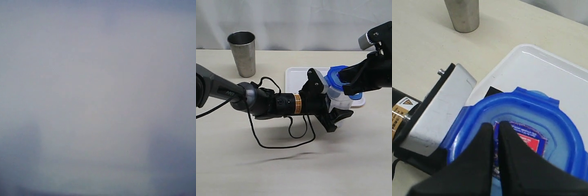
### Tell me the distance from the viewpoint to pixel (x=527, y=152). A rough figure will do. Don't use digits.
eight centimetres

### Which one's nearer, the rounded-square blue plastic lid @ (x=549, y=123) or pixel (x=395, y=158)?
the rounded-square blue plastic lid @ (x=549, y=123)

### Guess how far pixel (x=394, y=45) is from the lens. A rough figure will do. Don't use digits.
forty-five centimetres

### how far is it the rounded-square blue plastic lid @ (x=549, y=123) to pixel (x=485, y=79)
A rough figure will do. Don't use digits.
twenty-six centimetres

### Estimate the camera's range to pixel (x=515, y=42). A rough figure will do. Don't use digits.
forty-five centimetres

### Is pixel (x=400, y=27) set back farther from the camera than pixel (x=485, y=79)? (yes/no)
yes

